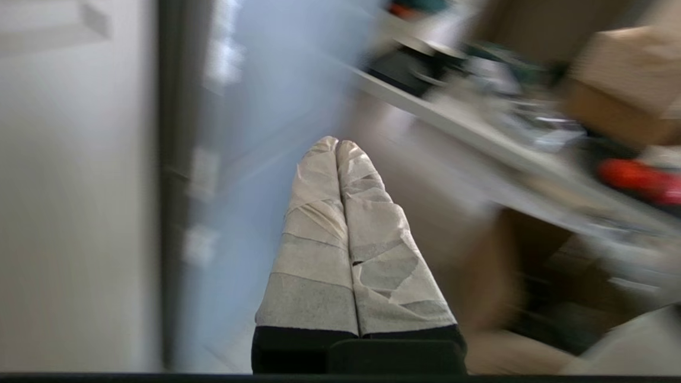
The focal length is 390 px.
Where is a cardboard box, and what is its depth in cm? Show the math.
Pixel: (624, 123)
Edge pixels: (613, 139), (627, 103)
Size in pixels = √((627 - 613)² + (139 - 103)²) = 39 px
Actual size ≈ 10.7 cm
Depth = focal length × actual size / size in pixels = 390 × 10.7 / 39 = 107.0 cm
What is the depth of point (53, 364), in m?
0.623
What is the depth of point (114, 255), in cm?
62.7
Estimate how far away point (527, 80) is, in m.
1.248
